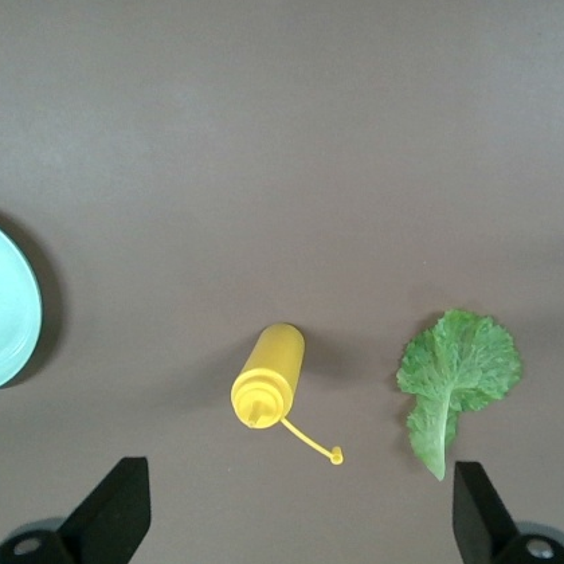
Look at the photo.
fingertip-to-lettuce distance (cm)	37.7
